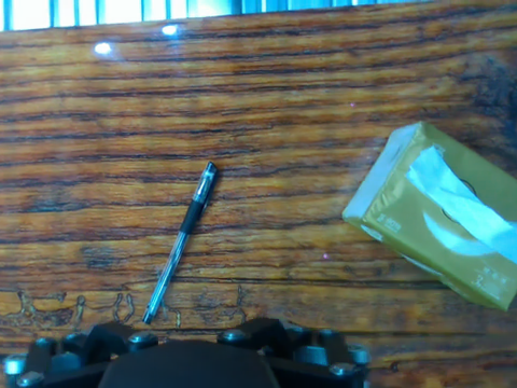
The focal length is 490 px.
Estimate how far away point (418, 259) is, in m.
0.384
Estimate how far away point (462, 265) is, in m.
0.366
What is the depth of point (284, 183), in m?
0.424
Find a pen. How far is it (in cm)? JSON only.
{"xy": [208, 179], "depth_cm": 41.6}
